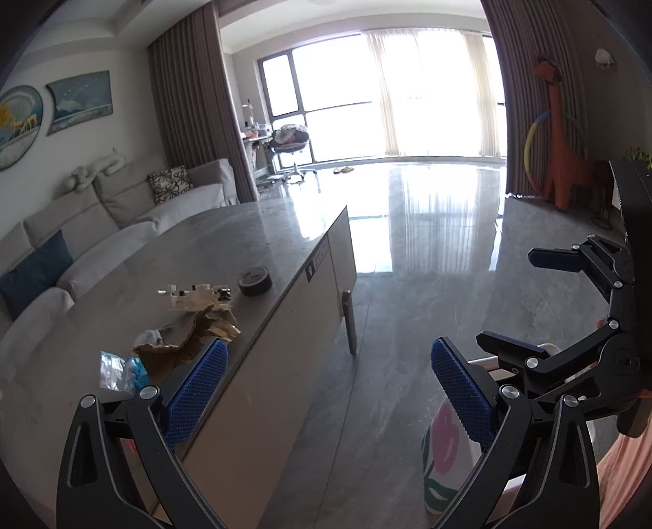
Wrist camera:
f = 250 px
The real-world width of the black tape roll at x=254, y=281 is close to 2 inches.
